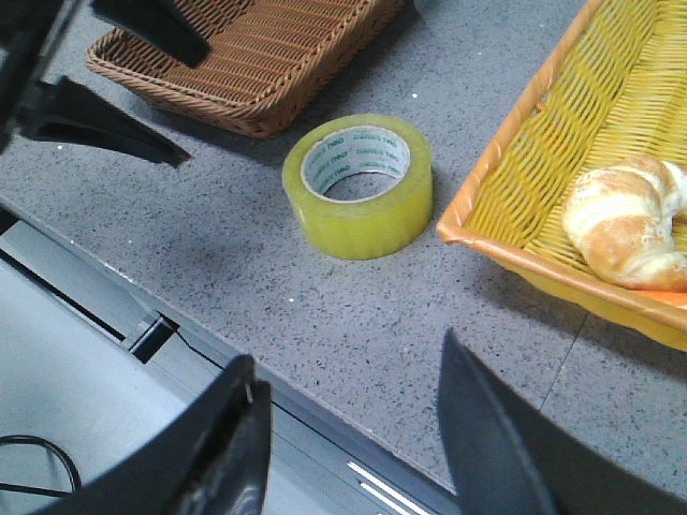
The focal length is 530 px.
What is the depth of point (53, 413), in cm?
137.8
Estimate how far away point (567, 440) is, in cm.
7.6
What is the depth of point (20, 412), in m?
1.40
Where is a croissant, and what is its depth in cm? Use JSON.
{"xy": [620, 206], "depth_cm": 30.8}
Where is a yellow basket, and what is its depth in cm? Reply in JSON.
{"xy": [604, 101], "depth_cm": 42.5}
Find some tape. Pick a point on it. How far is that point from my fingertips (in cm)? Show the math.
Where the fingertips would meet: at (353, 390), depth ≈ 11.7 cm
Tape: at (373, 225), depth ≈ 36.5 cm
Ahead = object depth - fingertip depth = 36.5 - 11.7 = 24.8 cm
Right of the fingertips ≈ 2.0 cm
Down from the fingertips ≈ -4.5 cm
Straight-line distance = √(ahead² + right² + down²) = √(24.8² + 2.0² + (-4.5)²) = 25.3 cm
